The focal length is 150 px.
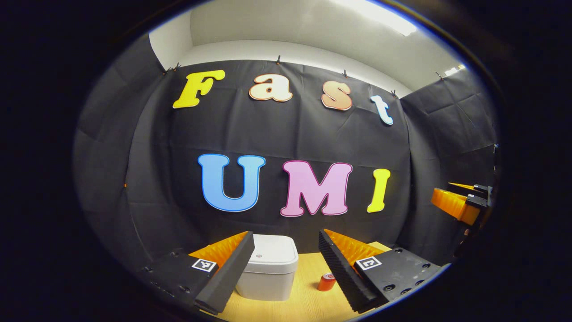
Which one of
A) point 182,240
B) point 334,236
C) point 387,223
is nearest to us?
point 334,236

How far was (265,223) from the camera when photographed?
65.5cm

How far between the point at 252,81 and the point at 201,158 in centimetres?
56.1

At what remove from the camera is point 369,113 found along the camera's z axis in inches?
29.41

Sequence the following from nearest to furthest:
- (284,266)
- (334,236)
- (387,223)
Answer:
(334,236) < (284,266) < (387,223)

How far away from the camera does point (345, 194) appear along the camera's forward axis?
2.232ft

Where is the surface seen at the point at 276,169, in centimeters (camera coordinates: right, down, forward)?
(-4.7, 2.0, 65.8)

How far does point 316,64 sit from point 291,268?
1.287 meters

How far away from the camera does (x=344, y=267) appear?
0.208ft

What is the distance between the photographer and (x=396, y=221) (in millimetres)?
725

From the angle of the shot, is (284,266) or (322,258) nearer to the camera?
(284,266)

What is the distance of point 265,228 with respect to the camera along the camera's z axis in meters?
0.656

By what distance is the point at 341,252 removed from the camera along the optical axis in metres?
0.086

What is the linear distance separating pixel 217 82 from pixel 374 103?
1017 mm

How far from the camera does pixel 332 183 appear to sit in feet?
2.209

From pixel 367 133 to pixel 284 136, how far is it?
49.5 cm

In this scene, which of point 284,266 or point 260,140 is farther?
point 260,140

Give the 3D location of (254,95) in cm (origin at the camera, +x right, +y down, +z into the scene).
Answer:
(-17.6, -43.2, 67.3)

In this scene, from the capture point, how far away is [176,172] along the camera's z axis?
1.920 feet

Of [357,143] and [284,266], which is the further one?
[357,143]

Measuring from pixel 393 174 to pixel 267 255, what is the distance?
0.867 meters

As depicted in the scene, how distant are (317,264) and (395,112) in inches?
49.75

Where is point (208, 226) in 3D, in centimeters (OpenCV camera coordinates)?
(-42.5, 38.0, 62.7)
